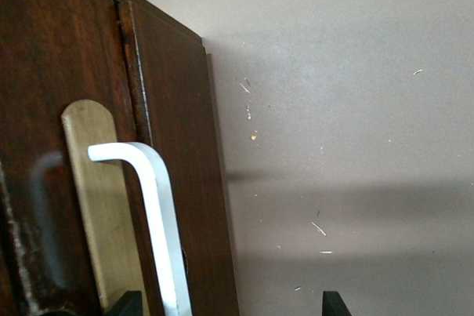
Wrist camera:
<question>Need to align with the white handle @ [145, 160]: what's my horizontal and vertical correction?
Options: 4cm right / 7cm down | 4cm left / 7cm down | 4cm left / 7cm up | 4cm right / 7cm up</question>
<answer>4cm left / 7cm up</answer>
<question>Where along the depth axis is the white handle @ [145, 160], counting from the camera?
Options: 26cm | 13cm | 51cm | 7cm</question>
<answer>13cm</answer>
